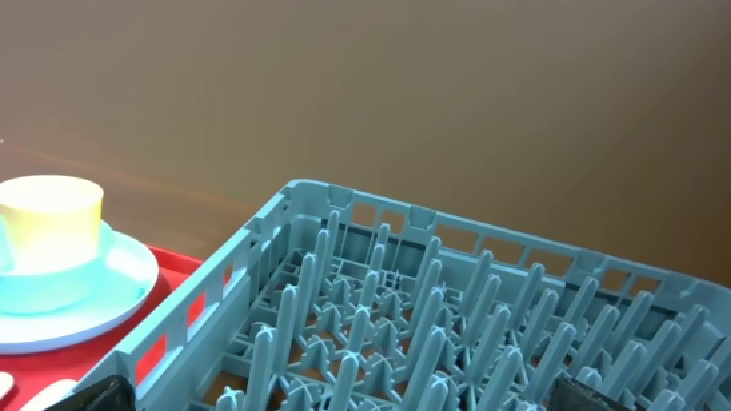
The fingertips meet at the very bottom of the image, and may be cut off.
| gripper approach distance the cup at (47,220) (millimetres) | 231 |
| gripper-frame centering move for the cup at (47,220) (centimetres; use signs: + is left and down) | [+23, +5] |
